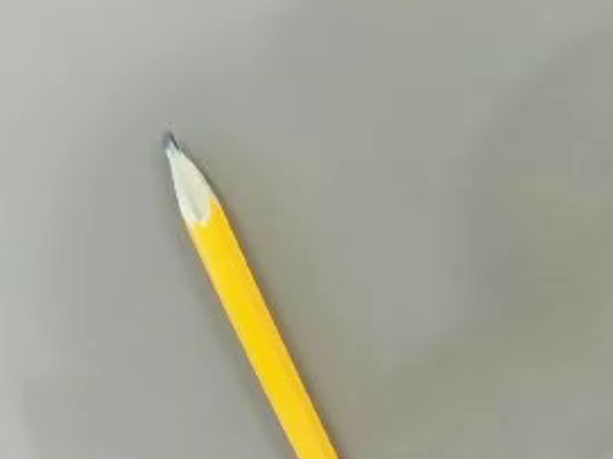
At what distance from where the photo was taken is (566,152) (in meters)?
0.149

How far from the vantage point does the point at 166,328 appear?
0.166 m

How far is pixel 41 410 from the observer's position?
0.174 m

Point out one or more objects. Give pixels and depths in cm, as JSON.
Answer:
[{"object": "yellow pen", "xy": [311, 435], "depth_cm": 16.4}]

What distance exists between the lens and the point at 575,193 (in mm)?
151

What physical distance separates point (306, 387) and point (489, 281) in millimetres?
44

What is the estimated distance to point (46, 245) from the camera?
16.2 cm

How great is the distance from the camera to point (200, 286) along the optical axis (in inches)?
6.40

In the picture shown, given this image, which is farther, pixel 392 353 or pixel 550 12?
pixel 392 353

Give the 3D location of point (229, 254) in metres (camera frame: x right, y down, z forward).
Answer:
(-0.014, 0.005, 0.154)

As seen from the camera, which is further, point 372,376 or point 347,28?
point 372,376

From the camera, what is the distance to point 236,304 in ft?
0.511

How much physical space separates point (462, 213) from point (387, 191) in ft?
0.049

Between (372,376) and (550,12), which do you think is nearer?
(550,12)

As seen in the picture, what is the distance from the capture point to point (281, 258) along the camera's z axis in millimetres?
160

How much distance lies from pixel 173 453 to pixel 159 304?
0.036 meters

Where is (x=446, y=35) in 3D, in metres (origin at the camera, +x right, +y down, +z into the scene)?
(0.025, -0.035, 0.144)

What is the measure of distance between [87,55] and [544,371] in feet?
0.364
